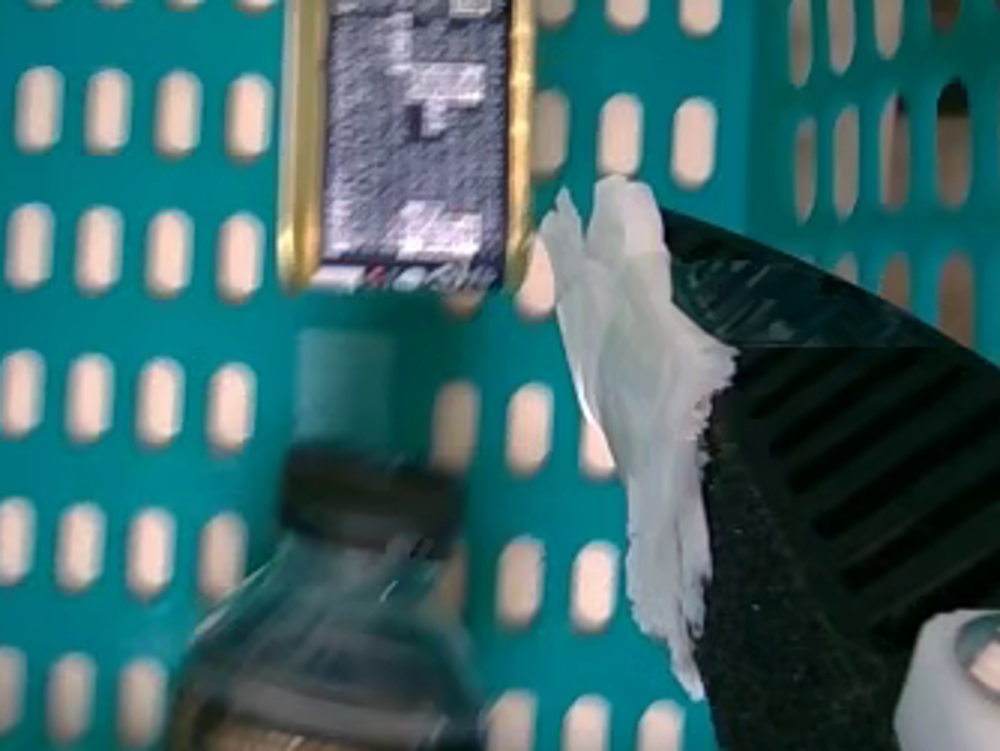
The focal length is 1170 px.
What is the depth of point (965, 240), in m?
0.203
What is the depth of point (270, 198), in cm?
29.5
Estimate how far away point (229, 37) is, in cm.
29.8
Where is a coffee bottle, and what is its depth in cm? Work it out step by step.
Position in the image: (321, 731)
Opposite edges: (176, 697), (477, 749)
Apparent size = sqrt((477 - 176)^2 + (749 - 697)^2) = 305 px
Real size: about 5.9 cm
Depth = focal length * real size / apparent size = 1170 * 5.9 / 305 = 22.6 cm
